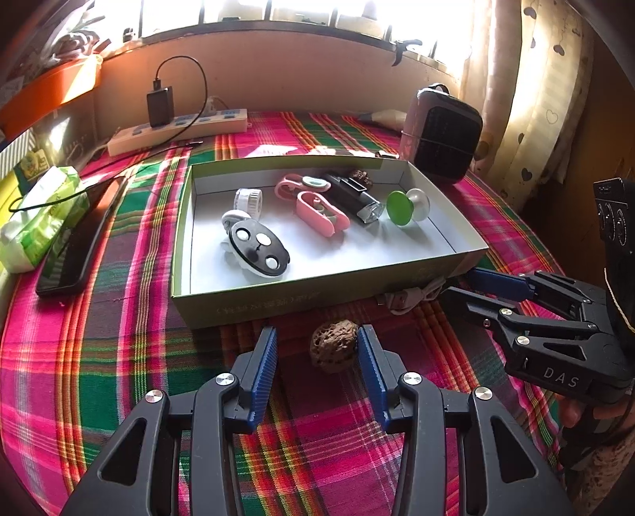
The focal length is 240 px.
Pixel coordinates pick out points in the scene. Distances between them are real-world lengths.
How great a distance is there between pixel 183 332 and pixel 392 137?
0.497m

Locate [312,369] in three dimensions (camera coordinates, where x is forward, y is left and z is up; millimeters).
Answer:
(132, 3, -57)

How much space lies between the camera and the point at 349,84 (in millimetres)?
435

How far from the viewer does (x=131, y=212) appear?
18.7 centimetres

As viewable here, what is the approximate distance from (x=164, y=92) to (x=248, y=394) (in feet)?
1.391

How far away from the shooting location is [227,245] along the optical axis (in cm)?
17.7

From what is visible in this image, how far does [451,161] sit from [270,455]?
37.2cm

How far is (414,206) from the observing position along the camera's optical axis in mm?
217

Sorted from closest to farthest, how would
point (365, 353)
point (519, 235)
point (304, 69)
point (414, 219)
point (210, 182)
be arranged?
point (365, 353)
point (210, 182)
point (414, 219)
point (519, 235)
point (304, 69)

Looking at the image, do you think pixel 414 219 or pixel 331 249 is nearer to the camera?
pixel 331 249

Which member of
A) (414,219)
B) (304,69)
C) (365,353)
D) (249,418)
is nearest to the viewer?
(249,418)

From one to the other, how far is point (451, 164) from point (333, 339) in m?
0.306

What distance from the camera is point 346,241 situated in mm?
200

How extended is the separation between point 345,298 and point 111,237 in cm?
21.5

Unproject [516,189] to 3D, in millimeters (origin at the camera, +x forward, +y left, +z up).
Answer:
(646, -735, 296)

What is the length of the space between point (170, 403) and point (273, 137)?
37.1 centimetres

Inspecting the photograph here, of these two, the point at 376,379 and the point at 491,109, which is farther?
the point at 491,109

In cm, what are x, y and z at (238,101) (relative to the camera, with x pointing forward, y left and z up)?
(41.0, 16.8, 35.8)

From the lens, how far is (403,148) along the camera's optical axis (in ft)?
0.952

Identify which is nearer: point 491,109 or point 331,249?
point 331,249

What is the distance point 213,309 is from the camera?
120mm

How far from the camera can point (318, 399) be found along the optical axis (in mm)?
121

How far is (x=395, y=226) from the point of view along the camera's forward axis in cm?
22.6
